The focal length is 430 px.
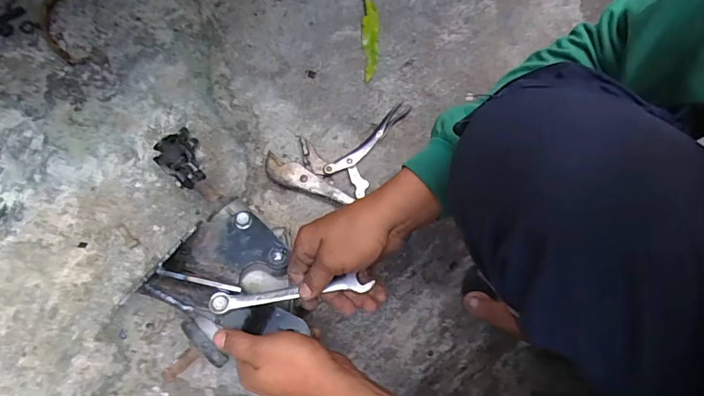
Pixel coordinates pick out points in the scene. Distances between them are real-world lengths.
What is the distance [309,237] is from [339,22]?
417mm

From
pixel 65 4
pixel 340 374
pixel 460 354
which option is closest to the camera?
pixel 340 374

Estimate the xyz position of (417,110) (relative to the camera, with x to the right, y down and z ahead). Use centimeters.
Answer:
(9.7, -13.1, 64.7)

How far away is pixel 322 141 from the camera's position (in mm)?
627

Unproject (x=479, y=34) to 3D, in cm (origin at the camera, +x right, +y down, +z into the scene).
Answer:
(20.2, -25.7, 68.5)

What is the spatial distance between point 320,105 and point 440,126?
289 mm

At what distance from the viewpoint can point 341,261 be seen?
0.384m

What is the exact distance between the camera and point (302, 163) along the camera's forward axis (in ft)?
2.000

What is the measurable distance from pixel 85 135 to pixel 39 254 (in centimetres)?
16.8

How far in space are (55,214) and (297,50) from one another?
0.405 metres

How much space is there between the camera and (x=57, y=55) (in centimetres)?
62.9

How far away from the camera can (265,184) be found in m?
0.610

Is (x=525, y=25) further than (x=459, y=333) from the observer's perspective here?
Yes

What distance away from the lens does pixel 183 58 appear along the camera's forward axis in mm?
630

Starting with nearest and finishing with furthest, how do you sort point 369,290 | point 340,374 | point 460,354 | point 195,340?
1. point 340,374
2. point 369,290
3. point 195,340
4. point 460,354

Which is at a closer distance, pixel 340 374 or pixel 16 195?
pixel 340 374

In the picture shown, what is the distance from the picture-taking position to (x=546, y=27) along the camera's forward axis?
2.281 feet

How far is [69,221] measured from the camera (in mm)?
569

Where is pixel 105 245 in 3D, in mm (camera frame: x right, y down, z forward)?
(-323, 62, 569)

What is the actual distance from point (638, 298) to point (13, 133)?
0.735m

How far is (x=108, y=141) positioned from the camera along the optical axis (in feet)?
1.955

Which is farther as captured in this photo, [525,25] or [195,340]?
[525,25]

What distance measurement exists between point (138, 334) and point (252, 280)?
201 mm
